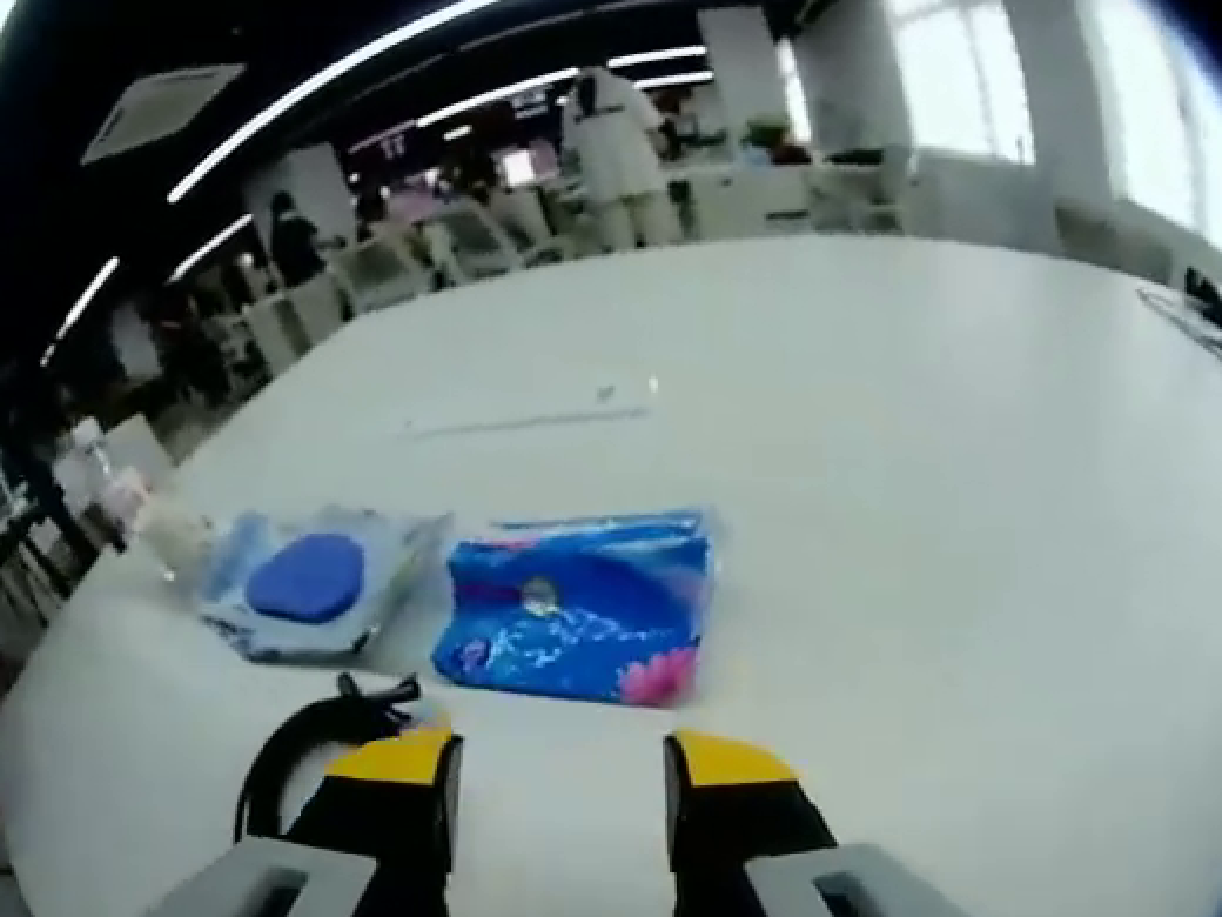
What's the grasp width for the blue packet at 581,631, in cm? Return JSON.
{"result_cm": 8.2}

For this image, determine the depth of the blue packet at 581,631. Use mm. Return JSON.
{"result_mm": 218}

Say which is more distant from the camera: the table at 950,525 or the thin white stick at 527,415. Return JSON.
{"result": "thin white stick"}

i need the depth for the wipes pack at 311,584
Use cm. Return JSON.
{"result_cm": 29.6}

